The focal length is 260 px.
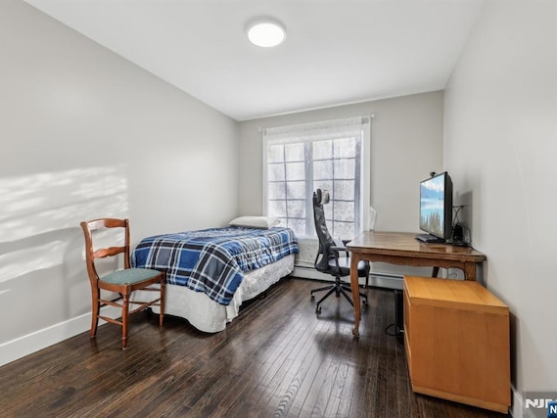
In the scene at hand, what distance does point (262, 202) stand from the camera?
4478 millimetres

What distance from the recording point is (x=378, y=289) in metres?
3.61

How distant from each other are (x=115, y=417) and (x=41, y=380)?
0.73 metres

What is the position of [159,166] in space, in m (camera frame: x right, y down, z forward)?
(-1.43, -0.50, 3.09)

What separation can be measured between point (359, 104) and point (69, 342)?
425 centimetres

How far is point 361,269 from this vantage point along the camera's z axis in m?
2.85

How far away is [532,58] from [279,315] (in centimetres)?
261

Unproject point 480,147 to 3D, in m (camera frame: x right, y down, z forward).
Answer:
(1.52, -0.47, 2.03)

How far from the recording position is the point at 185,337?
2.24 m

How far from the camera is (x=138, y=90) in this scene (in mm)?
2824

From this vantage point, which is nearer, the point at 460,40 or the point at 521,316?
the point at 521,316

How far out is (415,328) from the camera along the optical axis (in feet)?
5.22

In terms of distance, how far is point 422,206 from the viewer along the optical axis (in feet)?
9.33

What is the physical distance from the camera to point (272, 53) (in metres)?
2.58

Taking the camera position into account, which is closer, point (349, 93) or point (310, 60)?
point (310, 60)

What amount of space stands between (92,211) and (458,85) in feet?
12.3

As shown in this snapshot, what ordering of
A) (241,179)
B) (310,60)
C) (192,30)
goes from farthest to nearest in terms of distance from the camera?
(241,179) > (310,60) > (192,30)

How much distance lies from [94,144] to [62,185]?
1.59ft

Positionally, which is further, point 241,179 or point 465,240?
point 241,179

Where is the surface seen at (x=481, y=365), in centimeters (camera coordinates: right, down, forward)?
(109, 85, 146)

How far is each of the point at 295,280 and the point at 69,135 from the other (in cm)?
322

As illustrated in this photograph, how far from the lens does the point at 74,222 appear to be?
223 cm

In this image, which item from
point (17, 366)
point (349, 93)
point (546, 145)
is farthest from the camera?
point (349, 93)
